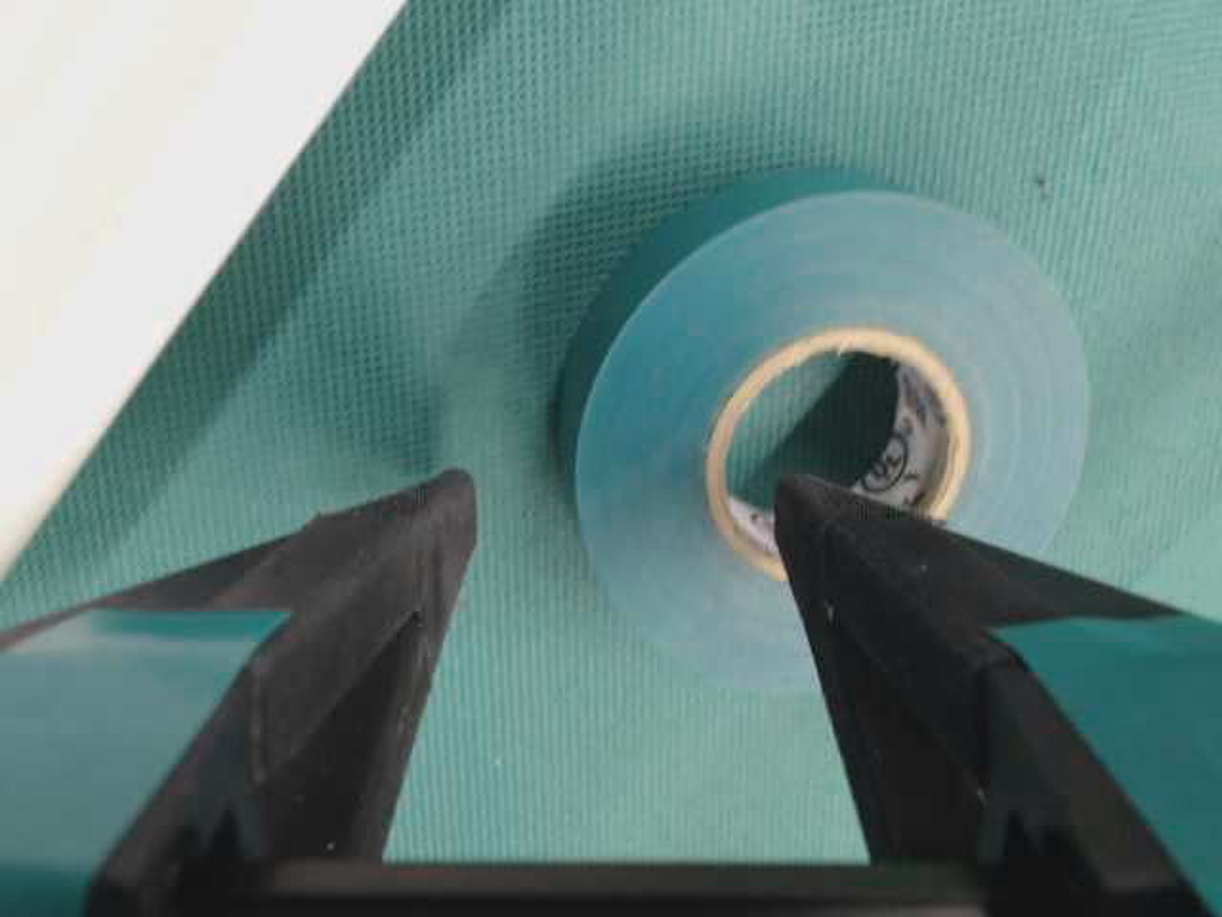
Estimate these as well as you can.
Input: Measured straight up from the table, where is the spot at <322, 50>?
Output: 1.7 inches
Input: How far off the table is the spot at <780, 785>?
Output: 0.0 inches
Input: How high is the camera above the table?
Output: 6.4 inches
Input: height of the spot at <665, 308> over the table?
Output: 0.6 inches
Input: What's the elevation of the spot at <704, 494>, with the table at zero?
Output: 0.7 inches
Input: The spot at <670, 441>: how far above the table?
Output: 0.7 inches
